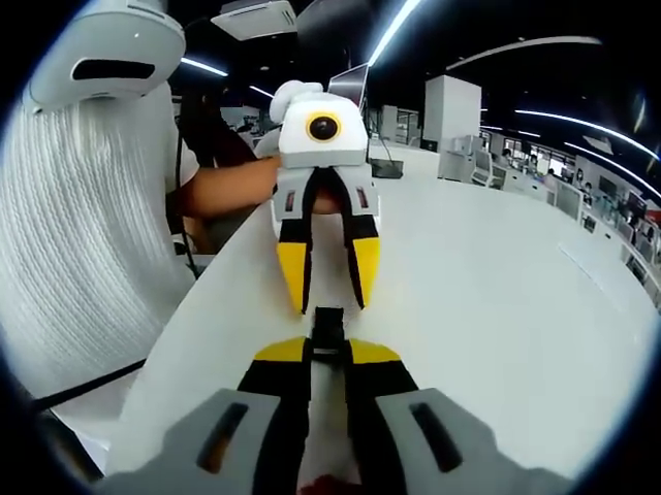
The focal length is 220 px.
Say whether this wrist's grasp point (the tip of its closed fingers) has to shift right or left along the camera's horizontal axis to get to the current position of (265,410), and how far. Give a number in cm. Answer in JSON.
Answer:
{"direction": "left", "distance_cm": 3.0}

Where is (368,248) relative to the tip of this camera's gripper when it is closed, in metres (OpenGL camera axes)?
(0.016, 0.054, -0.029)

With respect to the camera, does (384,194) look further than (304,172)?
Yes

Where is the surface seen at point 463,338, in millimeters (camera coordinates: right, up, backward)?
(97, -68, -127)

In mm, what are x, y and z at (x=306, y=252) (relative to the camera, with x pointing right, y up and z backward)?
(-17, -4, -155)

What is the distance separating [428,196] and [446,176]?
4313mm

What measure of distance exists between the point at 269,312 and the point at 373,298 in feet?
0.271

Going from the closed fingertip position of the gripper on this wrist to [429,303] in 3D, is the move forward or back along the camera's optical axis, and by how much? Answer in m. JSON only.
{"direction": "forward", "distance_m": 0.035}

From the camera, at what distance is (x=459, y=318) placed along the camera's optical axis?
14.6 centimetres

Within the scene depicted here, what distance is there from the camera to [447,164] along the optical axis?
3.813m

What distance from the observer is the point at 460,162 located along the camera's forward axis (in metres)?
3.487

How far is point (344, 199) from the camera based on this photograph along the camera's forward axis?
18.5cm

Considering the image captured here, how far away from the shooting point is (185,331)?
0.129 metres

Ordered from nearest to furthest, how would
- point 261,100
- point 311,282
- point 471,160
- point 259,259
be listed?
point 311,282
point 259,259
point 471,160
point 261,100

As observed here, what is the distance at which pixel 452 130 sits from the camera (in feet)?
12.094

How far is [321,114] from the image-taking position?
0.513 feet

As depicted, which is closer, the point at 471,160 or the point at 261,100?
the point at 471,160

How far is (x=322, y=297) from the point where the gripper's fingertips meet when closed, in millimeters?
49

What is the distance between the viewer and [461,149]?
11.362 ft

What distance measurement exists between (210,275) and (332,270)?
0.395 feet

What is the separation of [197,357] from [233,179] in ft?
0.936

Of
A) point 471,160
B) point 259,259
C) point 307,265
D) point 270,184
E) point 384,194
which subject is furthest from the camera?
point 471,160

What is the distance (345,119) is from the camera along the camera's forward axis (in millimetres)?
159

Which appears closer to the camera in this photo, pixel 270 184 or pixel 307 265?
pixel 307 265

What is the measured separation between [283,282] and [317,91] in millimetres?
190

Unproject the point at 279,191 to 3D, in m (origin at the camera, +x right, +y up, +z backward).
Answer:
(-0.045, 0.049, -0.186)
